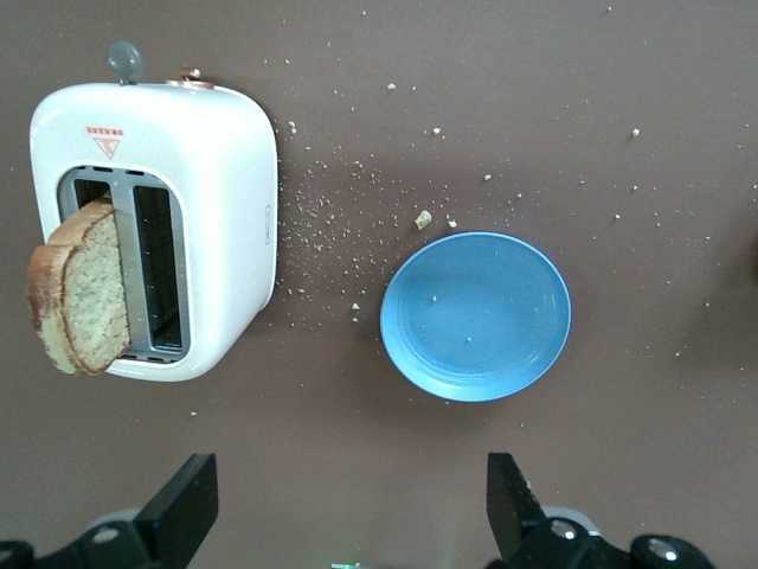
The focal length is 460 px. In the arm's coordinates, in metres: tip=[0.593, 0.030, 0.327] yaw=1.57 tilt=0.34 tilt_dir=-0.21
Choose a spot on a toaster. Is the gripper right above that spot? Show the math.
Toaster: pixel (180, 151)
Where the gripper would land: (395, 219)
Error right in the image ≈ -0.132 m
Error up in the image ≈ 0.088 m
Image right, in the arm's axes = (cos(yaw), sin(yaw)) = (cos(1.57), sin(1.57)) = (0.001, 1.000)
Image up, in the arm's axes = (-sin(yaw), cos(yaw)) = (-1.000, 0.001)
Move = error right · image right + error up · image up = -0.132 · (0.001, 1.000) + 0.088 · (-1.000, 0.001) = (-0.088, -0.132) m
Target = tip + move = (0.593, 0.030) + (-0.088, -0.132) = (0.505, -0.102) m
Length of the move = √((-0.088)² + (-0.132)²) = 0.159 m
Lined up (within 0.02 m)? 0.159 ≥ 0.02, so no
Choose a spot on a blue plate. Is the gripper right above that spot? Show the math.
Blue plate: pixel (475, 323)
Where the gripper would land: (395, 219)
Error right in the image ≈ 0.086 m
Error up in the image ≈ -0.114 m
Image right, in the arm's axes = (cos(yaw), sin(yaw)) = (cos(1.57), sin(1.57)) = (0.001, 1.000)
Image up, in the arm's axes = (-sin(yaw), cos(yaw)) = (-1.000, 0.001)
Move = error right · image right + error up · image up = 0.086 · (0.001, 1.000) + (-0.114) · (-1.000, 0.001) = (0.114, 0.086) m
Target = tip + move = (0.593, 0.030) + (0.114, 0.086) = (0.707, 0.116) m
Length of the move = √(0.114² + 0.086²) = 0.143 m
Lined up (within 0.02 m)? 0.143 ≥ 0.02, so no
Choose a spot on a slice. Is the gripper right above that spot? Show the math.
Slice: pixel (77, 301)
Where the gripper would land: (395, 219)
Error right in the image ≈ -0.192 m
Error up in the image ≈ 0.003 m
Image right, in the arm's axes = (cos(yaw), sin(yaw)) = (cos(1.57), sin(1.57)) = (0.001, 1.000)
Image up, in the arm's axes = (-sin(yaw), cos(yaw)) = (-1.000, 0.001)
Move = error right · image right + error up · image up = -0.192 · (0.001, 1.000) + 0.003 · (-1.000, 0.001) = (-0.003, -0.192) m
Target = tip + move = (0.593, 0.030) + (-0.003, -0.192) = (0.590, -0.162) m
Length of the move = √((-0.003)² + (-0.192)²) = 0.192 m
Lined up (within 0.02 m)? 0.192 ≥ 0.02, so no
